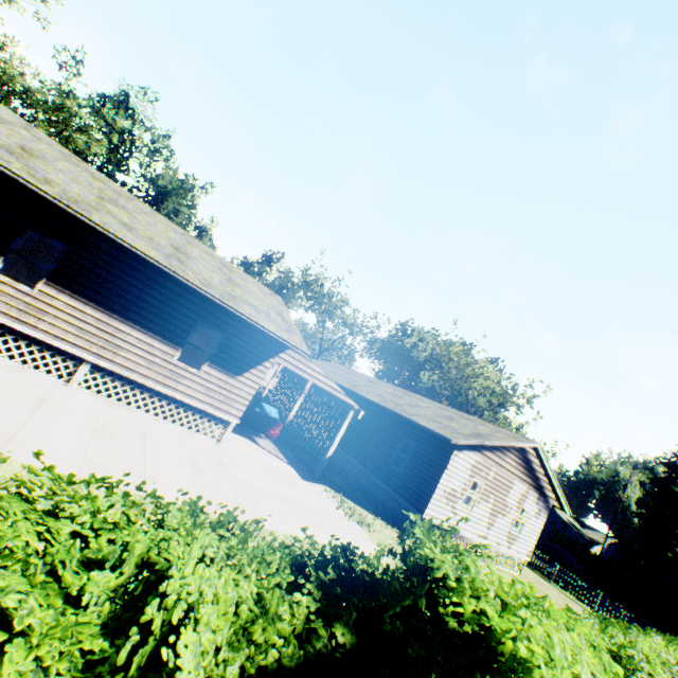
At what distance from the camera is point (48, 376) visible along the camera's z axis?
32.2ft

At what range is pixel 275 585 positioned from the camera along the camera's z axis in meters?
2.92

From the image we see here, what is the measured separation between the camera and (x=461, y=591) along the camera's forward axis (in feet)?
7.77

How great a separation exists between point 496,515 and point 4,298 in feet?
70.5

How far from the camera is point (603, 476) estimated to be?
7250 cm

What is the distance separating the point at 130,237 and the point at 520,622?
11340 millimetres

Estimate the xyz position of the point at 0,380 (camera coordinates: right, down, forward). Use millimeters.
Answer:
(-8198, 1014, 8211)

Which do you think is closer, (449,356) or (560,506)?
(560,506)

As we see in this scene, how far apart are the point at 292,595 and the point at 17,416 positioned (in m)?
7.92

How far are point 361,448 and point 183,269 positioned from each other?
44.9 feet

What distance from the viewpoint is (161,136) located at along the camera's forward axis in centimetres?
7638

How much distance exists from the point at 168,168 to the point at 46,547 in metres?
87.6

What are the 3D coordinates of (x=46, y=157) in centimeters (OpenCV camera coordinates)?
(-914, -567, 1058)

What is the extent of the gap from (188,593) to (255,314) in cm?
1023

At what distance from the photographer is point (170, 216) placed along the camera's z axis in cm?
7625

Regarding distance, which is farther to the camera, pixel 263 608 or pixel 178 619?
pixel 263 608

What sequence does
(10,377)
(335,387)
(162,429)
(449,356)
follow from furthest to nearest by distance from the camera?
1. (449,356)
2. (335,387)
3. (162,429)
4. (10,377)

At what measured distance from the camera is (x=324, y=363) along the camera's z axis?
106 ft

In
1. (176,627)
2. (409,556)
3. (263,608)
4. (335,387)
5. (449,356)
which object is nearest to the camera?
(176,627)

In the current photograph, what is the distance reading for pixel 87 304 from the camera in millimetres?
10016

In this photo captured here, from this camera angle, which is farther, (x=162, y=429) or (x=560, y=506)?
(x=560, y=506)

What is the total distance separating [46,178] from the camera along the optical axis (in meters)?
9.00

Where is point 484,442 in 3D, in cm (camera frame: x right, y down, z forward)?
(655, 465, 1525)
